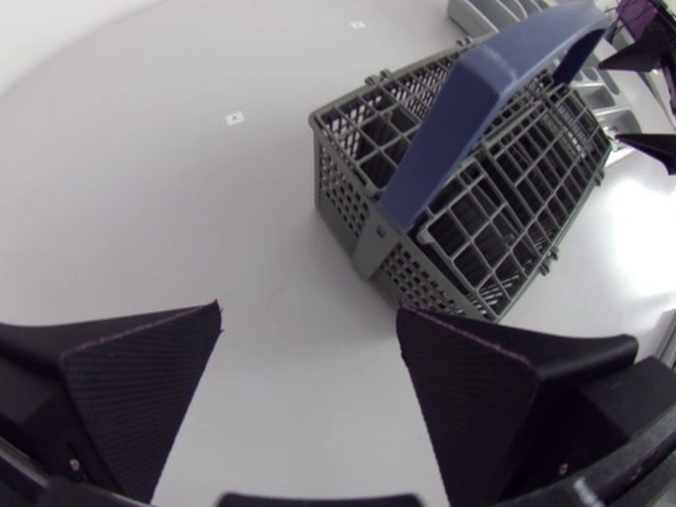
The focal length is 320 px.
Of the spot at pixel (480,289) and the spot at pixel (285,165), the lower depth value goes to the spot at pixel (480,289).
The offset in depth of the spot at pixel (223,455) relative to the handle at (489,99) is 14.1 centimetres.
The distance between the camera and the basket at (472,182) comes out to 15.0 centimetres.
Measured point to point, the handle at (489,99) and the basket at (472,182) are 8.4 centimetres apart.
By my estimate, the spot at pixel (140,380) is 5.8 centimetres from the camera.
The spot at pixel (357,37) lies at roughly 35.4 centimetres from the camera.
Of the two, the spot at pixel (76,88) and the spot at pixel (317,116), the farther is the spot at pixel (76,88).
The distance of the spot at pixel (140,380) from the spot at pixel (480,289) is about 14.4 centimetres.
